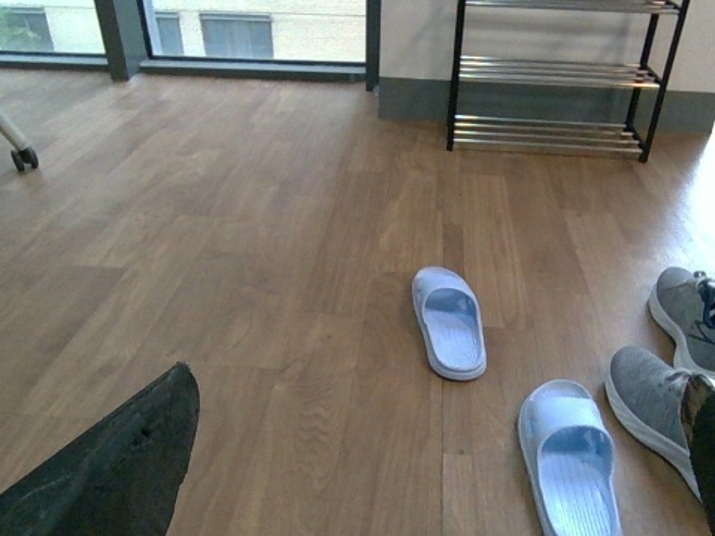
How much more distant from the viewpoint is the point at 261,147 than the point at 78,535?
Around 148.5 cm
